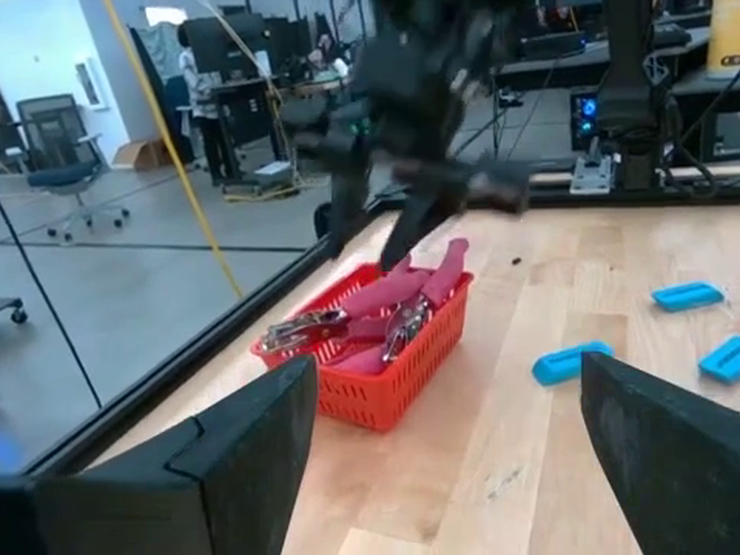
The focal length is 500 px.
<question>what depth is the point at (76, 125) at
Reply in plain English.</question>
<answer>Looks like 4.99 m.</answer>
<question>Depth order question: does the point at (261, 93) come after the point at (387, 460) going away from the camera?</question>
<answer>yes</answer>
<question>Find the depth of the point at (265, 205). Reply in plain English.</question>
<answer>The depth is 4.28 m.</answer>
